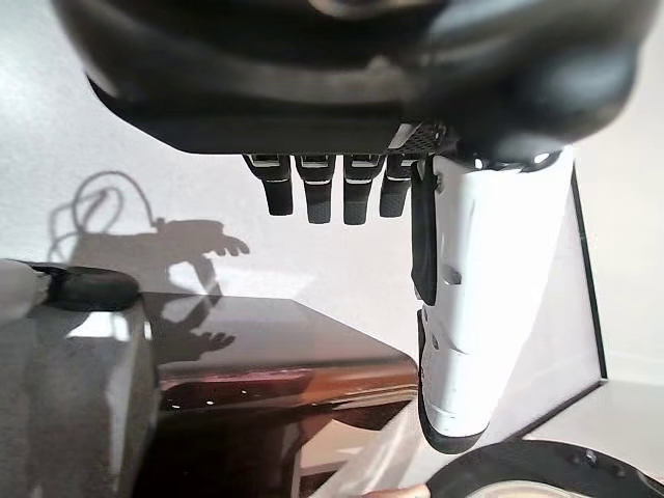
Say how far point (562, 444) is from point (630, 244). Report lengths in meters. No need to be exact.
1.16
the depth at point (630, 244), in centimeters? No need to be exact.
127
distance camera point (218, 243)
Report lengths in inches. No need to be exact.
25
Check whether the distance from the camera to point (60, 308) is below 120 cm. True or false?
true
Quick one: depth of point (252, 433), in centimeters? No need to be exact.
27
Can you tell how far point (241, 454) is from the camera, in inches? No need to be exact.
11
